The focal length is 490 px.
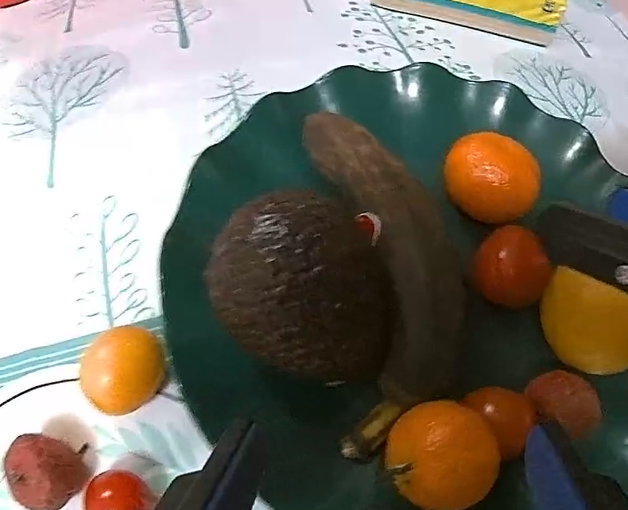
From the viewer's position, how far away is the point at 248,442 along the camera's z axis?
105mm

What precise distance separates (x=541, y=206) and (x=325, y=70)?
0.492 ft

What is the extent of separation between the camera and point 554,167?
0.237 metres

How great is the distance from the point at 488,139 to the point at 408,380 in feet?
0.382

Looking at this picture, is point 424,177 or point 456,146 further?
point 424,177

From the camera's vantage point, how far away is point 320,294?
0.152 meters

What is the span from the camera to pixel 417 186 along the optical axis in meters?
0.194

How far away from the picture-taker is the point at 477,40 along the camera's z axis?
31.4cm

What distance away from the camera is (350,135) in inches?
8.31

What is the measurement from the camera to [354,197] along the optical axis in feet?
0.649

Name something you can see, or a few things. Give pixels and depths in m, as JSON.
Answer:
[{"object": "avocado", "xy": [296, 294], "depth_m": 0.150}, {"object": "cherry tomato", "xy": [116, 496], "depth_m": 0.145}, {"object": "dark overripe banana", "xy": [392, 242], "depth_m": 0.180}, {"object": "yellow citrus", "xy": [591, 318], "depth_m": 0.164}, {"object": "dark green wavy plate", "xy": [567, 171], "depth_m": 0.234}, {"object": "lychee", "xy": [564, 397], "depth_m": 0.159}]

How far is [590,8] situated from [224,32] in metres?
0.336

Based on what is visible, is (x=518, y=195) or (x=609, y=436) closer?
(x=609, y=436)

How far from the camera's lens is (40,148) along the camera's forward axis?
248mm

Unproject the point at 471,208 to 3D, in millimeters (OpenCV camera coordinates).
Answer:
(69, -22, 209)

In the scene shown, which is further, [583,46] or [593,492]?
[583,46]

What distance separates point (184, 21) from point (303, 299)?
0.832 ft

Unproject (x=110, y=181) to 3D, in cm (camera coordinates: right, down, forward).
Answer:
(-10.6, -3.9, 23.6)
